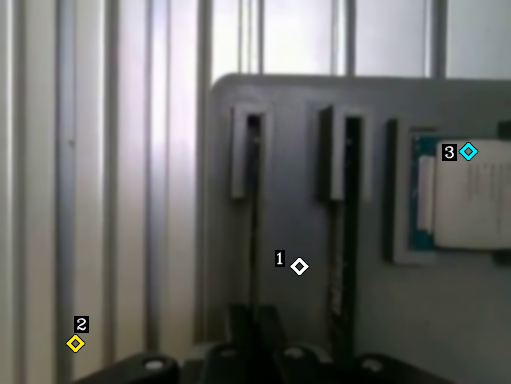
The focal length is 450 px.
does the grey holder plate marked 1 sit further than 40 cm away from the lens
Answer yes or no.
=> No
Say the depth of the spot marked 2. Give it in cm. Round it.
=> Approx. 19 cm
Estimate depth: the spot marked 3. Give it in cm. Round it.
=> Approx. 18 cm
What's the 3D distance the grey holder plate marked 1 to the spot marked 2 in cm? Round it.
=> Approx. 10 cm
